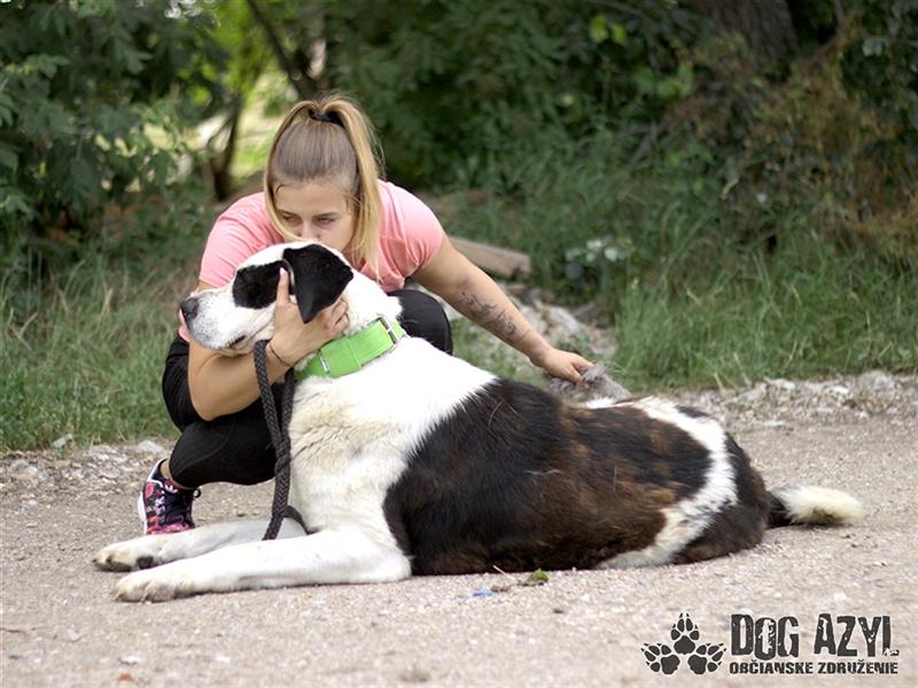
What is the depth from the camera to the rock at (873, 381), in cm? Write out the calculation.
Edges: (856, 382), (895, 379)
True size across the view ~ 19.4 cm
Apparent size = sqrt((895 - 856)**2 + (382 - 379)**2) = 39 px
Focal length ~ 2760 px
Distance = focal length * true size / apparent size = 2760 * 19.4 / 39 = 1372.9 cm
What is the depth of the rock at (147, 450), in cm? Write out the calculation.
Edges: (131, 446), (167, 451)
True size across the view ~ 15.7 cm
Apparent size = sqrt((167 - 131)**2 + (451 - 446)**2) = 36 px
Distance = focal length * true size / apparent size = 2760 * 15.7 / 36 = 1203.7 cm
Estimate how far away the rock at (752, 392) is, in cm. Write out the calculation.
Edges: (737, 401), (769, 385)
True size across the view ~ 17.7 cm
Apparent size = sqrt((769 - 737)**2 + (401 - 385)**2) = 36 px
Distance = focal length * true size / apparent size = 2760 * 17.7 / 36 = 1357.0 cm
